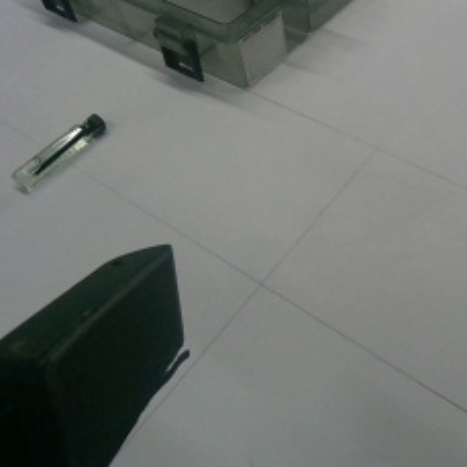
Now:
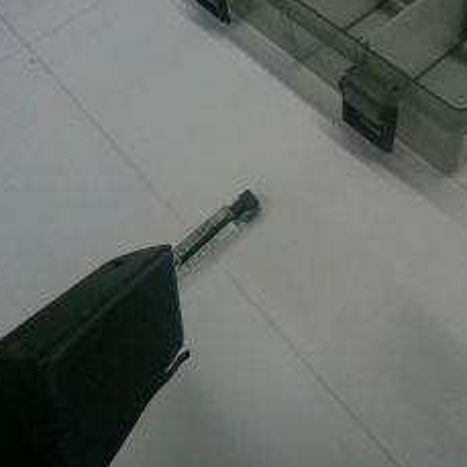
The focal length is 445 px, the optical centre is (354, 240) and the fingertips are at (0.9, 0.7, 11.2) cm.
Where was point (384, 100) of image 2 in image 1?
[182, 34]
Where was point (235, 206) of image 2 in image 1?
[85, 125]
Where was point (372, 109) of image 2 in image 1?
[175, 43]
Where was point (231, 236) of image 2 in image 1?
[83, 148]
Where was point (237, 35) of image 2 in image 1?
[84, 30]
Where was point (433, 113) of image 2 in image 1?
[213, 33]
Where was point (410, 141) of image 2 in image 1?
[218, 73]
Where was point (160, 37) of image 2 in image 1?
[18, 37]
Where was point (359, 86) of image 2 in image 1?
[166, 29]
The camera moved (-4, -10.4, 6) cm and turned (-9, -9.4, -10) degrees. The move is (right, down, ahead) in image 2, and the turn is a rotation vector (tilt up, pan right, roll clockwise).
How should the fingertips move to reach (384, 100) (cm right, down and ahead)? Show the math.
Same point in image 1: (182, 34)
Lens distortion: small
With the camera's turn undone = (182, 34) rotated by (9, 9.4, 10) degrees = (295, -69)
Shift in y = -69 − 100 = -169 px
Pixels from centre = -69 − 240 = -309 px
Depth = (focal length × move down − pixels from centre × move ahead) / shift = (445 × (-10.4) − (-309) × 6) / (-169) = (-4628 − (-1854)) / (-169) = -2774 / (-169) = 16.4 cm
Right of the camera = (x − centre x) × depth / focal length = (384 − 354) × 16.4 / 445 = 1.1 cm
Down from the camera = (y − centre y) × depth / focal length = (100 − 240) × 16.4 / 445 = -5.2 cm
Offset = (right, down, depth) − fingertips = (1.1, -5.2, 16.4) − (0.9, 0.7, 11.2) = (0.2, -5.9, 5.2) cm
Between the fingers? no
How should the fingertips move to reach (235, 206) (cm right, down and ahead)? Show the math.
Same point in image 1: (85, 125)
Lens distortion: small
With the camera's turn undone = (85, 125) rotated by (9, 9.4, 10) degrees = (192, 20)
Shift in y = 20 − 206 = -186 px
Pixels from centre = 20 − 240 = -220 px
Depth = (focal length × move down − pixels from centre × move ahead) / shift = (445 × (-10.4) − (-220) × 6) / (-186) = (-4628 − (-1320)) / (-186) = -3308 / (-186) = 17.8 cm
Right of the camera = (x − centre x) × depth / focal length = (235 − 354) × 17.8 / 445 = -4.8 cm
Down from the camera = (y − centre y) × depth / focal length = (206 − 240) × 17.8 / 445 = -1.4 cm
Offset = (right, down, depth) − fingertips = (-4.8, -1.4, 17.8) − (0.9, 0.7, 11.2) = (-5.7, -2.1, 6.6) cm
Between the fingers? no
